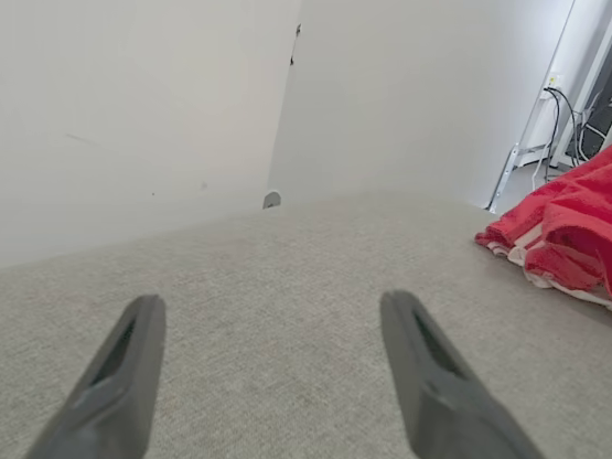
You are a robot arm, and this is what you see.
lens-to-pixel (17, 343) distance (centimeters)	22.3
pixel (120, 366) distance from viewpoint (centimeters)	8.3
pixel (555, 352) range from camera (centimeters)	29.9
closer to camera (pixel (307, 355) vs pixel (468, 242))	pixel (307, 355)
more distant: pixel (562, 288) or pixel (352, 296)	pixel (562, 288)
